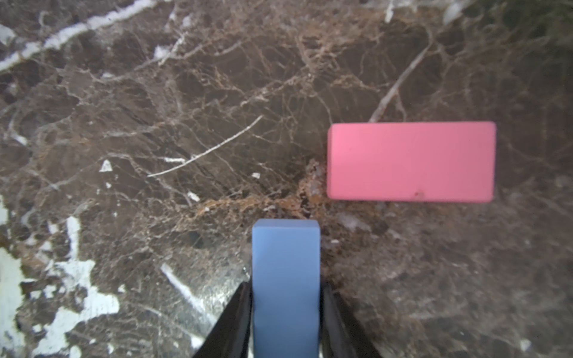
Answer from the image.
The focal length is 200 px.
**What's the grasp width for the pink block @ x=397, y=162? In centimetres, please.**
About 2.8 cm.

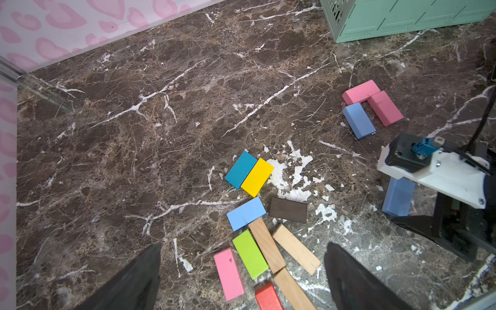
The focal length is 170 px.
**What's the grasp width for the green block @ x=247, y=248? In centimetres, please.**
About 3.0 cm.

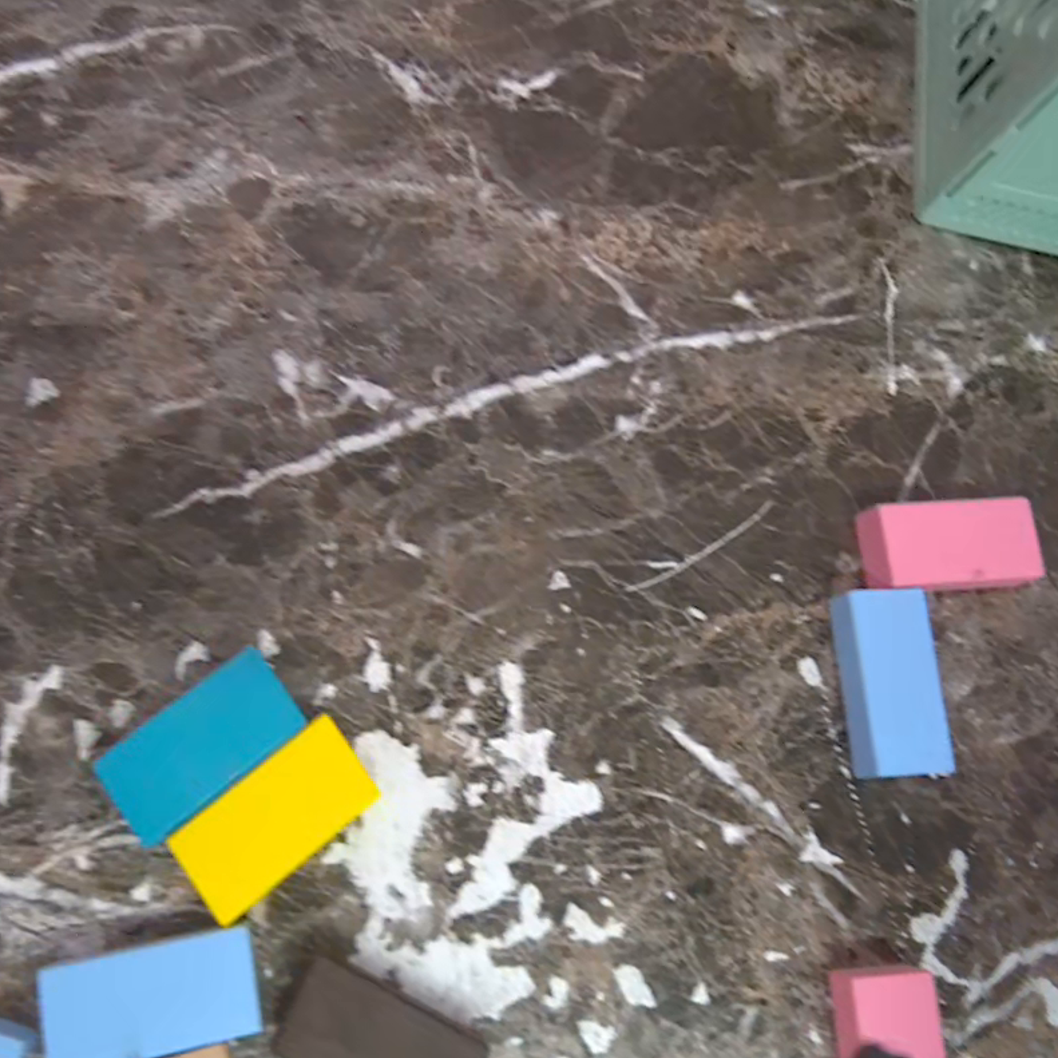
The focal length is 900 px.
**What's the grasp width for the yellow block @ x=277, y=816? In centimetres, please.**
About 3.0 cm.

